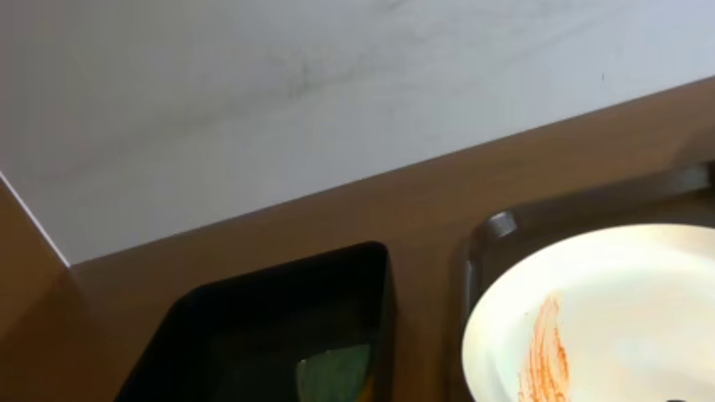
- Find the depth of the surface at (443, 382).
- 32.1 centimetres
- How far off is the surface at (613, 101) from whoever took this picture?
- 57.7 centimetres
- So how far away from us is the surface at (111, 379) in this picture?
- 46.2 centimetres
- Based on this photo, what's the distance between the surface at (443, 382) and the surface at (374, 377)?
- 5.7 centimetres
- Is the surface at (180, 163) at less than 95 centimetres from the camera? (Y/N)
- Y
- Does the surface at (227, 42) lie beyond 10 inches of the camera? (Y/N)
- Y
